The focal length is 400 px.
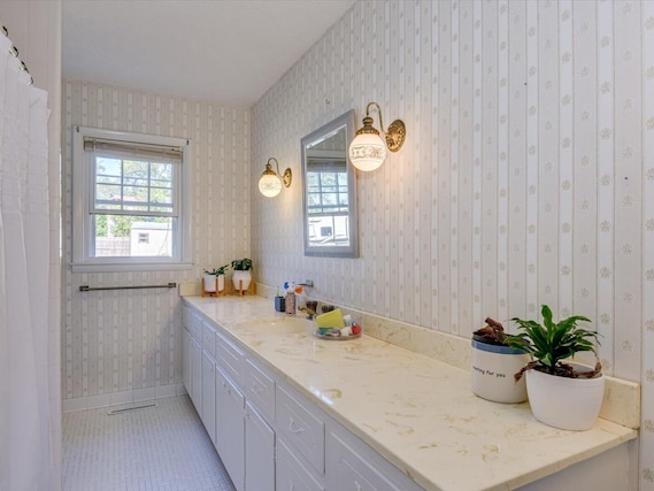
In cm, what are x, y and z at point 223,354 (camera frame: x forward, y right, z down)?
(219, -57, 60)

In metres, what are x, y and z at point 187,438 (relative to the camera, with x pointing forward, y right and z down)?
(2.68, -0.94, 1.30)

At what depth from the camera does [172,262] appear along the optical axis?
3.45 metres

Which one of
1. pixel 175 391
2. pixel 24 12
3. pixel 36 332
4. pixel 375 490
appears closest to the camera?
pixel 375 490

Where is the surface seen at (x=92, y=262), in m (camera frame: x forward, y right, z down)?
(3.18, -1.86, 0.14)

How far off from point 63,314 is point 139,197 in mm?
1078

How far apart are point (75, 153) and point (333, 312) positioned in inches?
98.8

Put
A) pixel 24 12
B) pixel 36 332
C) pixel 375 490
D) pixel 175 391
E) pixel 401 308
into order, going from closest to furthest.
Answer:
pixel 375 490 → pixel 36 332 → pixel 24 12 → pixel 401 308 → pixel 175 391

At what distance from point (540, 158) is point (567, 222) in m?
0.22

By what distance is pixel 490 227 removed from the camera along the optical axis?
1.35 metres

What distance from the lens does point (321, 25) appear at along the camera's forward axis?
2310mm

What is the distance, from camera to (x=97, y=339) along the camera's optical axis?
10.5ft

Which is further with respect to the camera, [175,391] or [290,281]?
[175,391]

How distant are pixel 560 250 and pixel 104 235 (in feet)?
10.7

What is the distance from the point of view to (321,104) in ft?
7.99

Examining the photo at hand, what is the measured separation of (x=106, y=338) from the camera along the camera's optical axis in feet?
10.7

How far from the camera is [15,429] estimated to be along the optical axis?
0.92 m

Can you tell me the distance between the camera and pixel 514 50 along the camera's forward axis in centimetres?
128

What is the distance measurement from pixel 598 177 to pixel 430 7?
1.02m

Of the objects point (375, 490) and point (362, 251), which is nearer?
point (375, 490)

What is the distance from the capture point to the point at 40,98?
1.15 m

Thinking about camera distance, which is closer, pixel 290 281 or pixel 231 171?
pixel 290 281

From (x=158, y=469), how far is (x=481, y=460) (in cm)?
215
